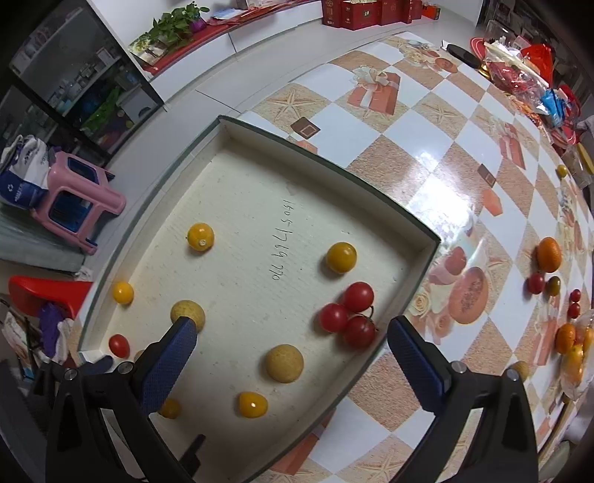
The spot at pixel (394, 423) vs the checkered table at (438, 149), which is nearer the lens?
the spot at pixel (394, 423)
Work out which of the spot at pixel (322, 180) and the spot at pixel (379, 197) is closer to the camera.
the spot at pixel (379, 197)
Looking at this photo, is the spot at pixel (129, 169) farther from the camera than the spot at pixel (212, 436)?
yes
